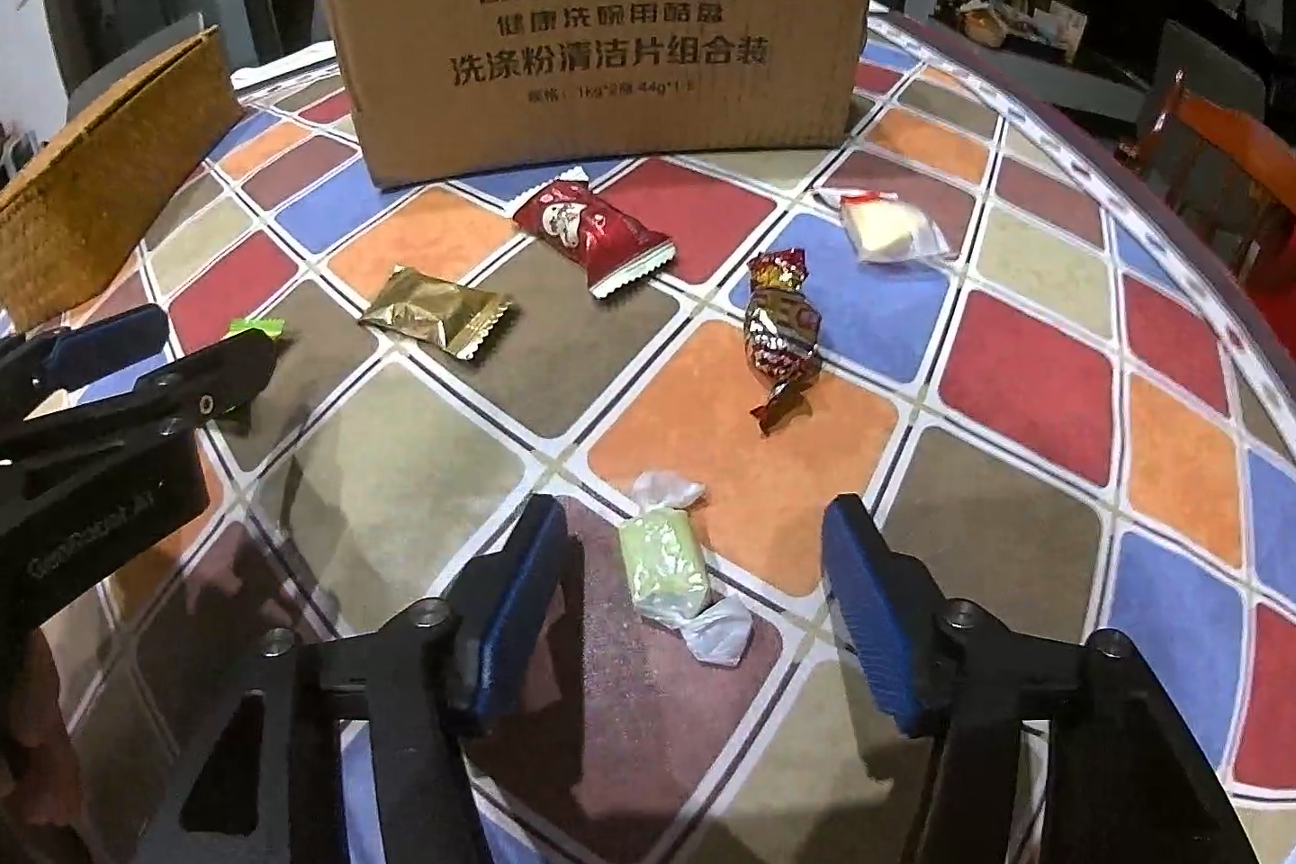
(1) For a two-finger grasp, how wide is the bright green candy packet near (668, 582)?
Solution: 17 mm.
